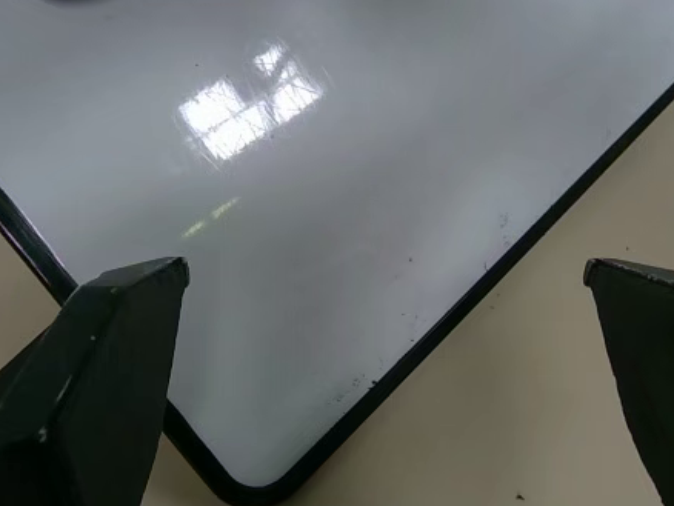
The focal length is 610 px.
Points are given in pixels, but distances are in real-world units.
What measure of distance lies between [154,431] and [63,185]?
5.5 cm

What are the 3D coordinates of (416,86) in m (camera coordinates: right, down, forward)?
(0.020, -0.042, 0.151)

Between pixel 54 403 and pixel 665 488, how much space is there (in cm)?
7.7

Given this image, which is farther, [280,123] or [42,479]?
[280,123]

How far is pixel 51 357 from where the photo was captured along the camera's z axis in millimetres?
66

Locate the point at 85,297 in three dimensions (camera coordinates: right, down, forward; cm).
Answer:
(-3.1, 0.6, 7.6)

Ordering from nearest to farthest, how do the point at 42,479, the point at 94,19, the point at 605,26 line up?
the point at 42,479 < the point at 94,19 < the point at 605,26

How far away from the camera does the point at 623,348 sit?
0.094 meters

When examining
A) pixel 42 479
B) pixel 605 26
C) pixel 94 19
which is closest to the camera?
pixel 42 479

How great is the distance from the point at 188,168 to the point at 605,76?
0.422ft

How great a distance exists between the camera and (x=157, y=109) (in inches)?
4.90

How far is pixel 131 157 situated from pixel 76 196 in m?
0.013

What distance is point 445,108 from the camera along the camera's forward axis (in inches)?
6.05

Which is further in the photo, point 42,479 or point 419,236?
point 419,236

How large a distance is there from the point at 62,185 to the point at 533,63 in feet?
0.415

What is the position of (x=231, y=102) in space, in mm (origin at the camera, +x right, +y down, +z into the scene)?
(-23, -33, 131)

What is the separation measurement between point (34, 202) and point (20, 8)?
0.039 metres

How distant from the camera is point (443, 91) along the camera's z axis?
0.154 m

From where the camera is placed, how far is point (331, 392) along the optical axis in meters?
0.131

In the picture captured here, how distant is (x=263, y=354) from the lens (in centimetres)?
12.6

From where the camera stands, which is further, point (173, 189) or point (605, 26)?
point (605, 26)

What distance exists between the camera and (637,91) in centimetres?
18.4

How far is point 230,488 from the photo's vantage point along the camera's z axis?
119mm
